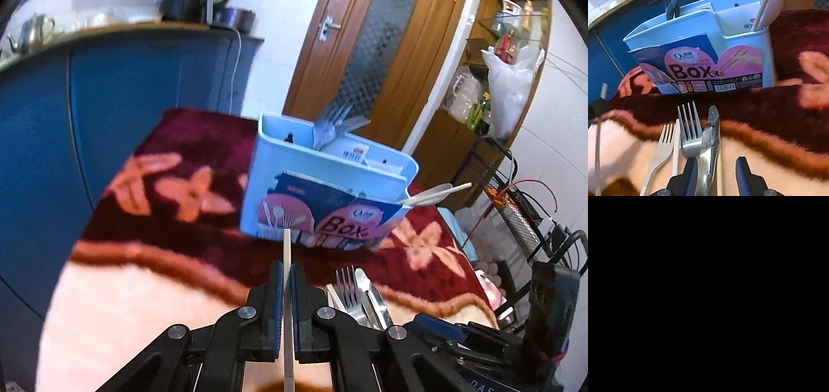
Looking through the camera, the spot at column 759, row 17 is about 145 millimeters away.
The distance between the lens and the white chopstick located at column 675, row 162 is 159 millimeters.
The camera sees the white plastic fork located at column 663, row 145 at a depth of 190 millimeters.
